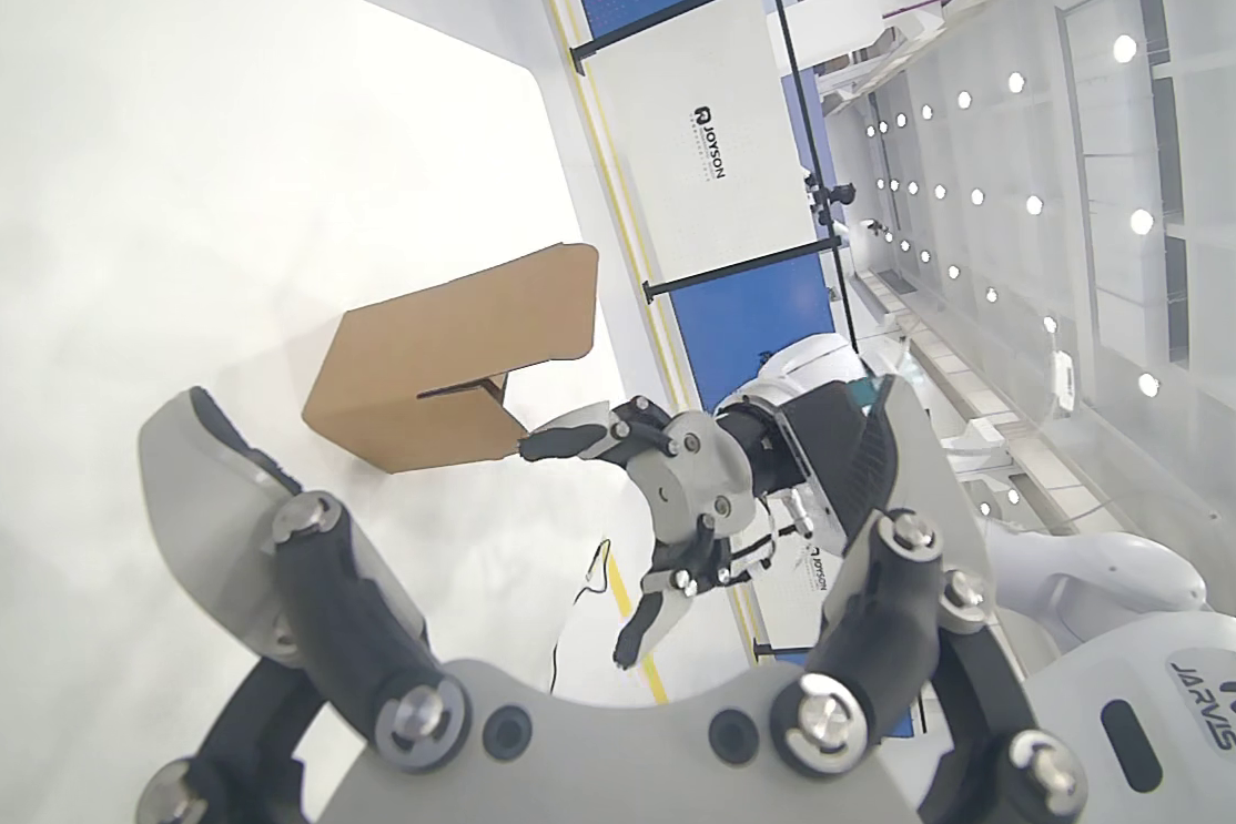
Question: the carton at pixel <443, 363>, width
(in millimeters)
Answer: 108 mm

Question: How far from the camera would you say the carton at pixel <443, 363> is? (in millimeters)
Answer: 273 mm

